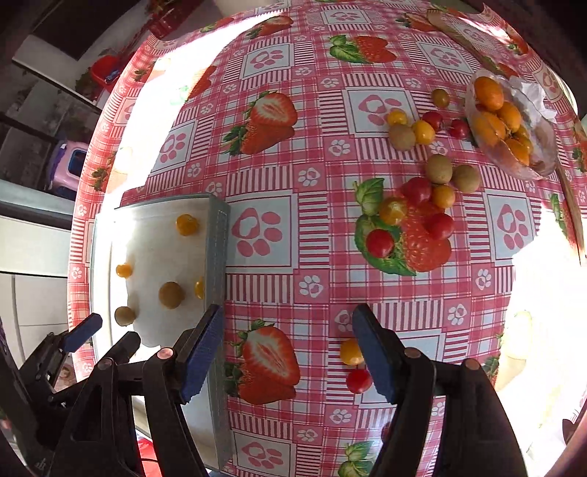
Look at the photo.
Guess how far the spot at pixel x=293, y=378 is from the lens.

175 mm.

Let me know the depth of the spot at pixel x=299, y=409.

170 mm.

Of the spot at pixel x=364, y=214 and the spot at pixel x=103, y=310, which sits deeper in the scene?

The spot at pixel x=103, y=310.

